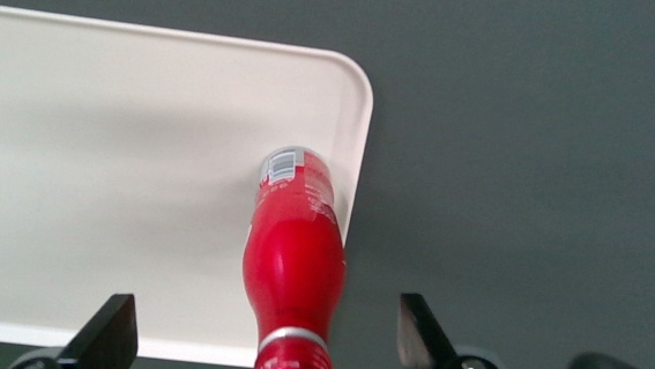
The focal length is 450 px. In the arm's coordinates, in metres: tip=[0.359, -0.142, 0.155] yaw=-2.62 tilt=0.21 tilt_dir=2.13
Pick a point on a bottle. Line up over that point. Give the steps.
Bottle: pixel (293, 252)
Spot straight below the gripper: (268, 223)
Gap right in the picture ≈ 0.011 m
Gap up in the picture ≈ -0.004 m
Picture right, in the arm's axes = (cos(yaw), sin(yaw)) = (cos(-2.62), sin(-2.62)) = (-0.867, -0.498)
Picture up, in the arm's axes = (-sin(yaw), cos(yaw)) = (0.498, -0.867)
Move = gap right * picture right + gap up * picture up = 0.011 * (-0.867, -0.498) + (-0.004) * (0.498, -0.867) = (-0.012, -0.002) m
New position = tip + move = (0.359, -0.142) + (-0.012, -0.002) = (0.347, -0.144) m
Distance to move = sqrt((-0.012)^2 + (-0.002)^2) = 0.012 m
Lined up before moving (within 0.02 m)? 0.012 < 0.02, so yes
